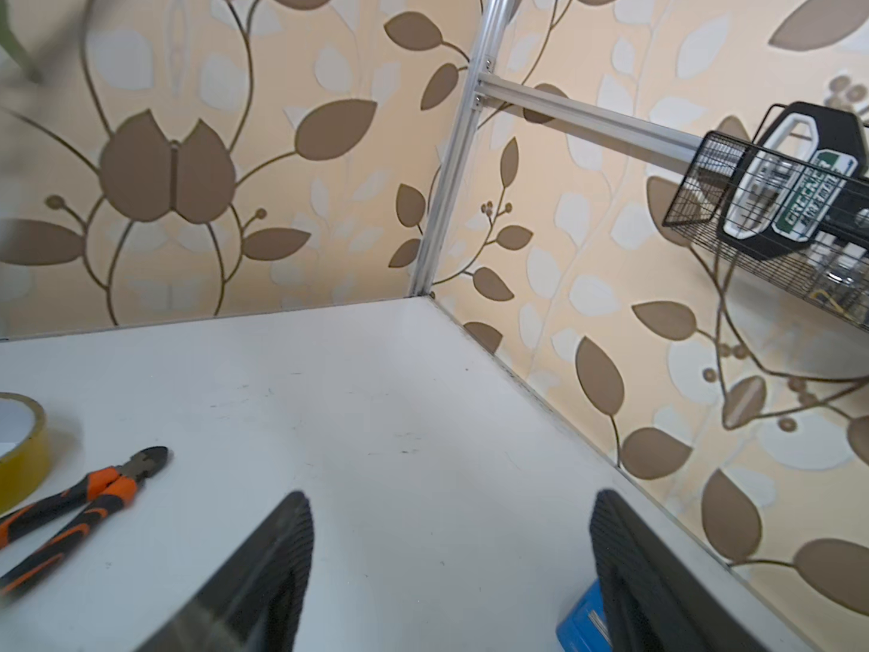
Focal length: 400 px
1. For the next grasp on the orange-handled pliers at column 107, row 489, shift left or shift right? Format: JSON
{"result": "left"}
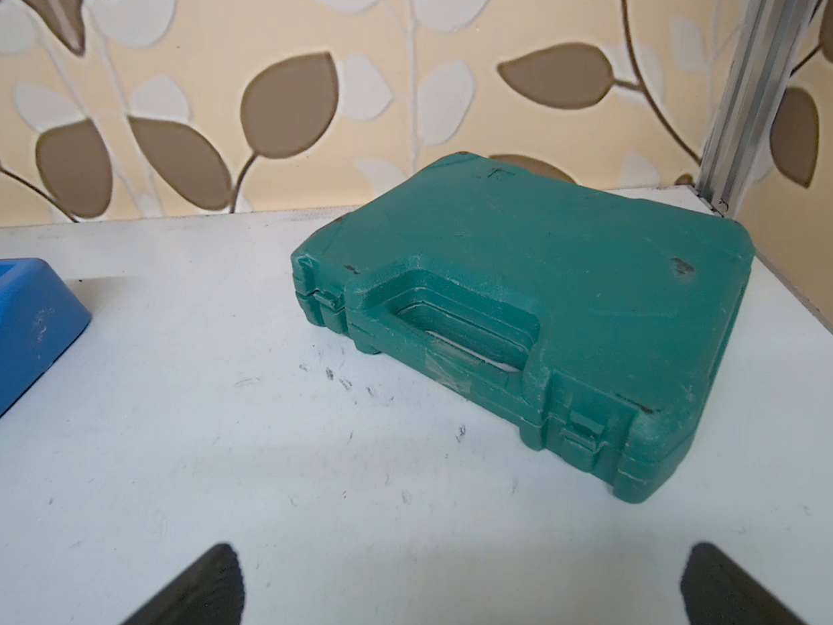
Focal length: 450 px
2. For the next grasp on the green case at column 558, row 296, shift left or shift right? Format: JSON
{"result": "right"}
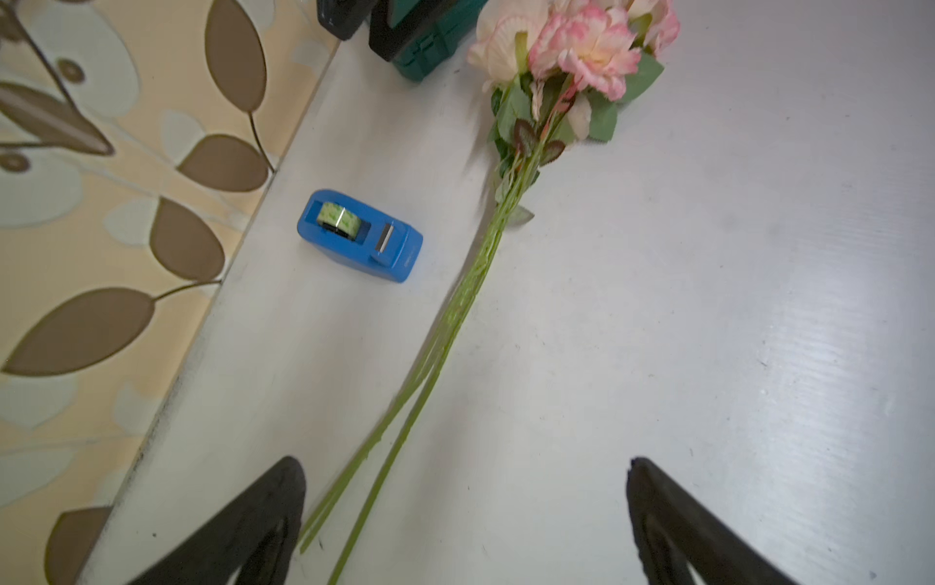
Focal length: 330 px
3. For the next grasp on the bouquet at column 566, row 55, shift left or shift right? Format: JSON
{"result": "right"}
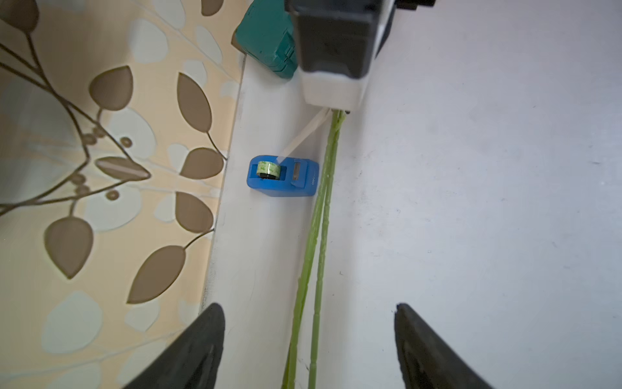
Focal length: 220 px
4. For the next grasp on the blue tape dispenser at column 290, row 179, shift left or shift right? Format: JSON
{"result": "left"}
